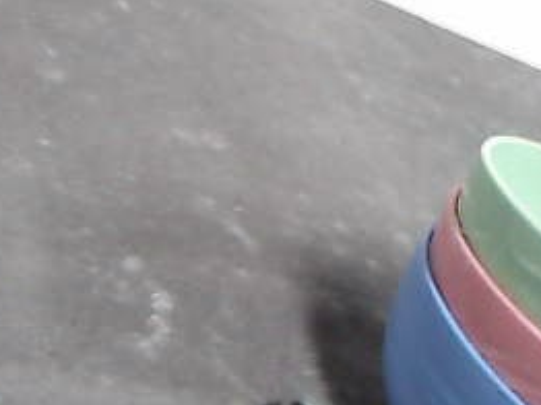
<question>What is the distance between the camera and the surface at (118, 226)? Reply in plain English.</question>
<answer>Somewhere near 38.6 centimetres.</answer>
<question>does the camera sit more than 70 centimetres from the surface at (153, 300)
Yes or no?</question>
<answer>no</answer>
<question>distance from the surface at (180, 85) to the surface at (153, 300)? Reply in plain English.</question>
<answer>roughly 19.4 centimetres</answer>
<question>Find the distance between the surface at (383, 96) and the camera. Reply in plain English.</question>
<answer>67.1 centimetres.</answer>
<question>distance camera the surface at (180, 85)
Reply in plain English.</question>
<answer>Somewhere near 52.3 centimetres.</answer>
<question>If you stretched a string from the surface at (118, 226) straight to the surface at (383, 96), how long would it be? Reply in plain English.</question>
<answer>Somewhere around 33.1 centimetres.</answer>
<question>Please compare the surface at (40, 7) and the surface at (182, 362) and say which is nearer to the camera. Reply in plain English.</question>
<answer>The surface at (182, 362), it seems.</answer>
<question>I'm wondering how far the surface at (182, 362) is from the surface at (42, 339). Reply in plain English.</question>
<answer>About 5.2 centimetres.</answer>
